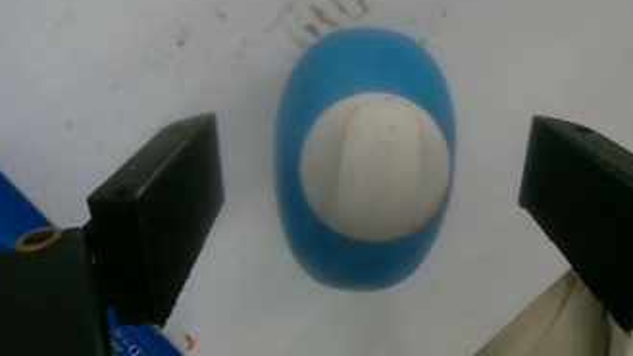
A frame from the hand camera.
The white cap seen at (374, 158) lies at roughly 7.9 cm from the camera.
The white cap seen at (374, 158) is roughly 3.1 cm across.
